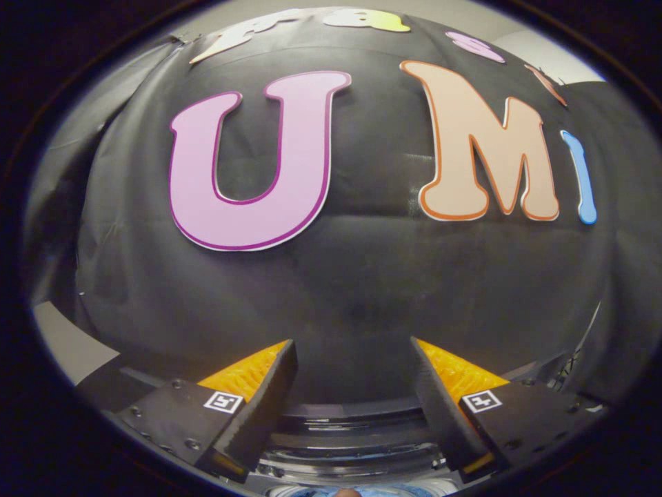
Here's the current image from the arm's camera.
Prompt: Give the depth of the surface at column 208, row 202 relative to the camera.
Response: about 28.6cm

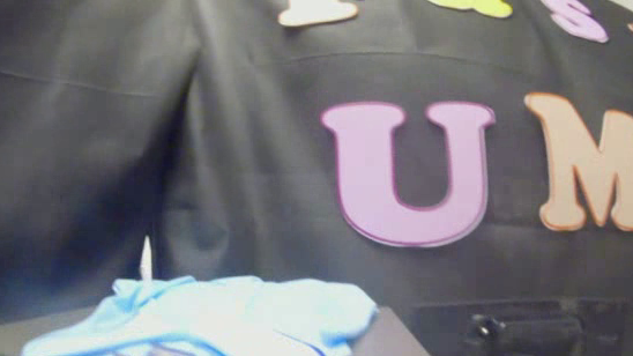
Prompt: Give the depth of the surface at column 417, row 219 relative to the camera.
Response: about 65.4cm

